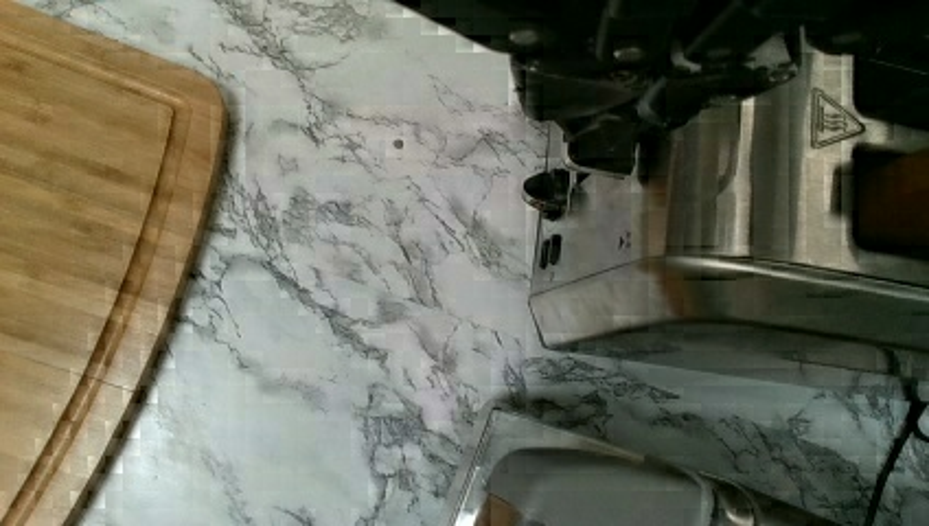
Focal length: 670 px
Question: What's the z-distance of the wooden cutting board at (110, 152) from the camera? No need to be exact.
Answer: about 0.35 meters

